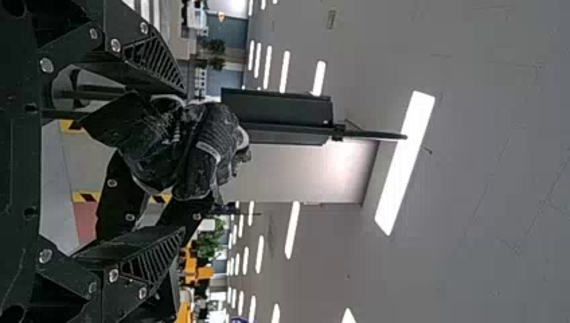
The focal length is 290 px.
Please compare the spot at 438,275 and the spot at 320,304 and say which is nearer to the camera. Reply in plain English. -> Comparing how far the spot at 438,275 and the spot at 320,304 are from the camera, the nearer is the spot at 438,275.
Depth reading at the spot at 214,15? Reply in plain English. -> Measured from the camera, the spot at 214,15 is 8.24 metres away.
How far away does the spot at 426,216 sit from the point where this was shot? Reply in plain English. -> The z-distance from the camera to the spot at 426,216 is 2.08 metres.
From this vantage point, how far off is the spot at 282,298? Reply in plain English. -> The distance from the camera to the spot at 282,298 comes out to 5.56 metres.
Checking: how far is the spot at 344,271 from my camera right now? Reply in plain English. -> The spot at 344,271 has a depth from the camera of 3.25 metres.
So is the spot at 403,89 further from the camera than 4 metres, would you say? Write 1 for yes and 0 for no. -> 0
